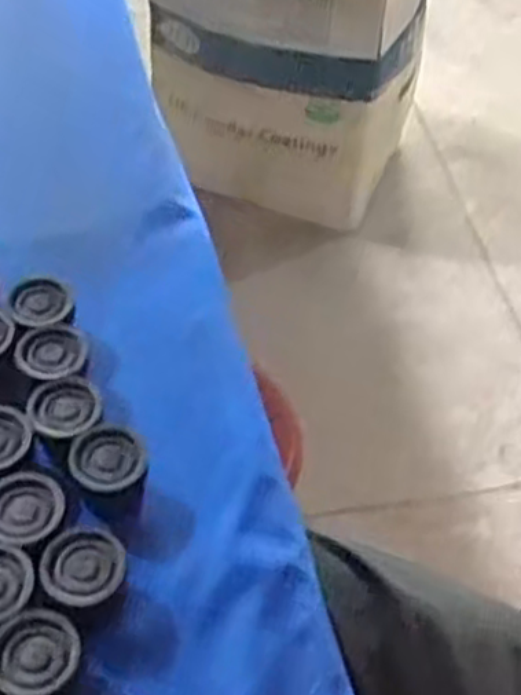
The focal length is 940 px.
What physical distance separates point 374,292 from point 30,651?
3.753 ft

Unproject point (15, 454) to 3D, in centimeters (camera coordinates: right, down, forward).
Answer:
(-11.1, 4.9, 43.0)

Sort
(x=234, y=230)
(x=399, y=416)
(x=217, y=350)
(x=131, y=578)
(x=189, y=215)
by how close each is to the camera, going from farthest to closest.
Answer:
(x=234, y=230)
(x=399, y=416)
(x=189, y=215)
(x=217, y=350)
(x=131, y=578)

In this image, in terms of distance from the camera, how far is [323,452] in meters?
1.265

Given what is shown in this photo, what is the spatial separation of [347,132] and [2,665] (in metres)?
1.122

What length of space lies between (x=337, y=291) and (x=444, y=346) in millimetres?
187

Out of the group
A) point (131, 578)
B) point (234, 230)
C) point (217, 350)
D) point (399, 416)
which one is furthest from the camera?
point (234, 230)

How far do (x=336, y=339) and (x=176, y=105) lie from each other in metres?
0.424

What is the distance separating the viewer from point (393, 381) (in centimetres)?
137.4

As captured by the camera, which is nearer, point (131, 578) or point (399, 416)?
point (131, 578)

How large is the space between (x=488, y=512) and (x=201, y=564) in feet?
2.853

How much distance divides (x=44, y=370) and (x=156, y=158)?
0.198 m

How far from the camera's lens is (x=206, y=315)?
1.742 feet

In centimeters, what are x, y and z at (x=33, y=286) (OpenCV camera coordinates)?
(-11.9, -3.2, 49.5)

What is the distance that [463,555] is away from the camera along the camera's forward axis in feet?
3.823

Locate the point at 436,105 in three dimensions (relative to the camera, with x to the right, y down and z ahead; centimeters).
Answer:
(35.0, -48.1, 184.6)

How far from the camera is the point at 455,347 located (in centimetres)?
141.7

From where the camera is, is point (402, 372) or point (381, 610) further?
point (402, 372)

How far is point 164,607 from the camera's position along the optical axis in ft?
1.371

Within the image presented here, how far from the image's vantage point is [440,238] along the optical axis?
1.514 metres

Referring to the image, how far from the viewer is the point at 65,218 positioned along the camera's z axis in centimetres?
56.4

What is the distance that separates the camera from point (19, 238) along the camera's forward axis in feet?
1.771

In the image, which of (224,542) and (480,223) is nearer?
(224,542)
